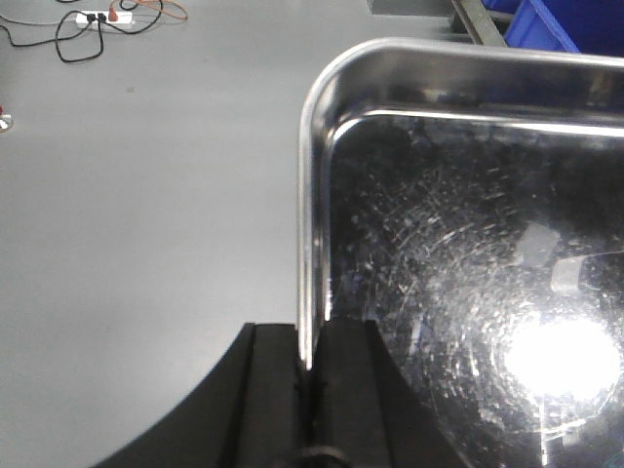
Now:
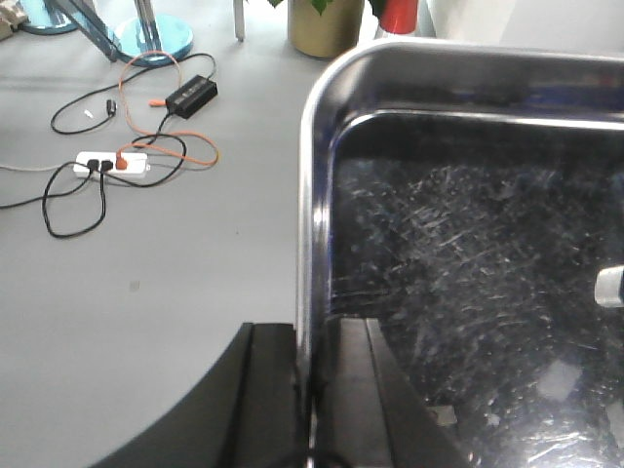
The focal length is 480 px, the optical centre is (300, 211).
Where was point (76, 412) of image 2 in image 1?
[68, 307]
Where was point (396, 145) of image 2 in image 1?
moved
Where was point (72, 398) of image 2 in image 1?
[64, 294]
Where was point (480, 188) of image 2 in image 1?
moved
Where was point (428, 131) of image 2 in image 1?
moved
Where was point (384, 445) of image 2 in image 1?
on the gripper
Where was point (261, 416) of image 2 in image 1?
on the gripper
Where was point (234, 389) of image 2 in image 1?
on the gripper
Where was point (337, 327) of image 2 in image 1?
on the gripper
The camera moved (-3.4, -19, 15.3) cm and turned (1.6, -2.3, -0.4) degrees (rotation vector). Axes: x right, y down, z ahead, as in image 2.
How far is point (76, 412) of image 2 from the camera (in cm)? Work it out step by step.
In image 1: (68, 307)
Lens distortion: small
With the camera's turn undone = (68, 307) rotated by (-1.6, 2.3, 0.4) degrees = (89, 318)
Shift in y = 318 − 412 = -94 px
Pixels from centre = 318 − 211 = 107 px
Depth = (focal length × move down − pixels from centre × move ahead) ÷ shift = (480 × (-19) − 107 × 15.3) ÷ (-94) = (-9120 − 1637.1) ÷ (-94) = -10757.1 ÷ (-94) = 114.4 cm
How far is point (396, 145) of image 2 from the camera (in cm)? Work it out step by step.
In image 1: it moved, so can't triangulate
Estimated depth ≈ 17.5 cm
